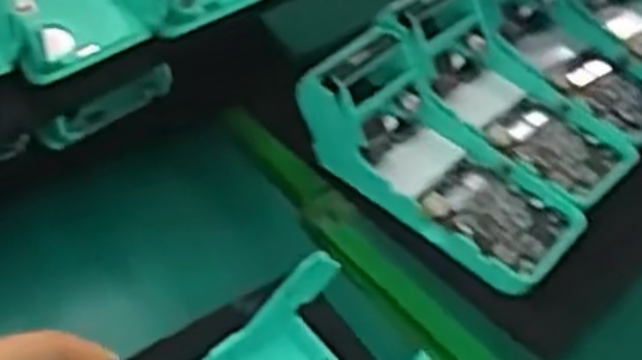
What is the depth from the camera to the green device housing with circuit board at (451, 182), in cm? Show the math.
Opposite edges: (321, 60), (542, 279)
Real span across the view ≈ 18.3 cm
Span in the image = sqrt((542 - 321)^2 + (279 - 60)^2) = 311 px
Focal length ≈ 940 px
Distance = focal length * real span / span in the image = 940 * 18.3 / 311 = 55.3 cm
